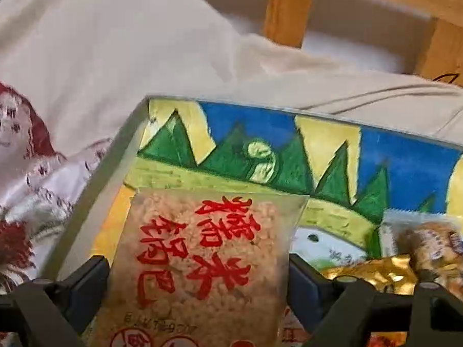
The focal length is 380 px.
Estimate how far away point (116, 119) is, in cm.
31.4
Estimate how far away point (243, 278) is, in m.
0.135
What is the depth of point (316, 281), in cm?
11.5
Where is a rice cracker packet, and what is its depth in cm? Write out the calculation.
Position in the image: (198, 274)
Endpoints: (110, 270), (285, 300)
Size in pixels = √((285 - 110)² + (300 - 270)²) = 178 px
Physical size ≈ 6.7 cm
Depth = focal length × physical size / size in pixels = 380 × 6.7 / 178 = 14.3 cm
